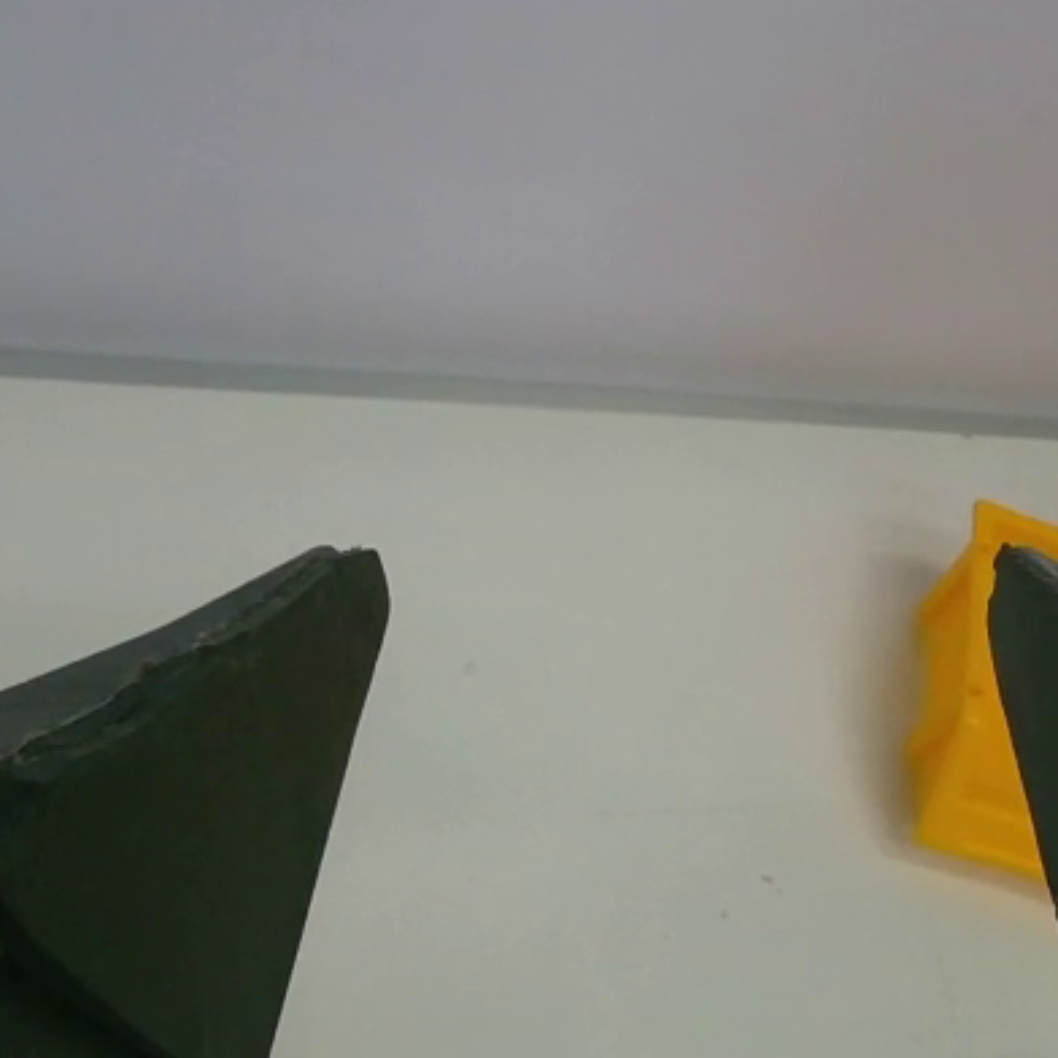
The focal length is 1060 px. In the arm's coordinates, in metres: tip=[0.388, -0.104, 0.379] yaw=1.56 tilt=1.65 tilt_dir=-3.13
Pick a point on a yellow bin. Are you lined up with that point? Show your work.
Yellow bin: pixel (972, 811)
Where the gripper would land if lowered vertically: below the picture
Gap right in the picture ≈ 0.223 m
Gap up in the picture ≈ 0.132 m
Picture right, in the arm's axes = (cos(yaw), sin(yaw)) = (cos(1.56), sin(1.56)) = (0.011, 1.000)
Picture up, in the arm's axes = (-sin(yaw), cos(yaw)) = (-1.000, 0.011)
Move = gap right × picture right + gap up × picture up = 0.223 × (0.011, 1.000) + 0.132 × (-1.000, 0.011) = (-0.130, 0.224) m
Target = tip + move = (0.388, -0.104) + (-0.130, 0.224) = (0.258, 0.120) m
Length of the move = √((-0.130)² + 0.224²) = 0.259 m
Lined up (within 0.02 m)? 0.259 ≥ 0.02, so no
